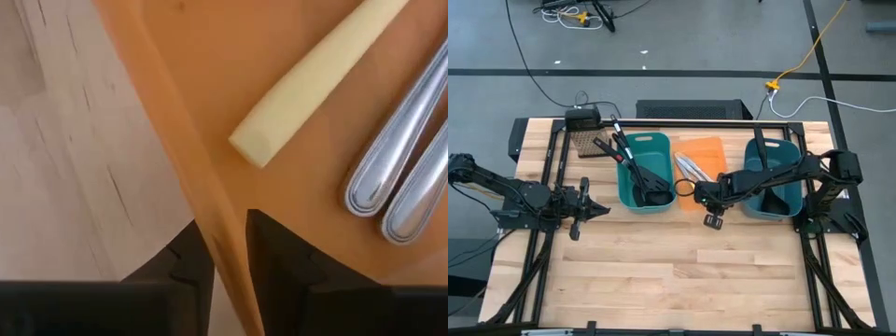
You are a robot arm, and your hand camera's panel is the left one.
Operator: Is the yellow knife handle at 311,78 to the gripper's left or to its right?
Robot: right
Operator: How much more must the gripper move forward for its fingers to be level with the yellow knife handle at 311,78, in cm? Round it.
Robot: about 2cm
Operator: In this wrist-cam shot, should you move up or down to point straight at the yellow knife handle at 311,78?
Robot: up
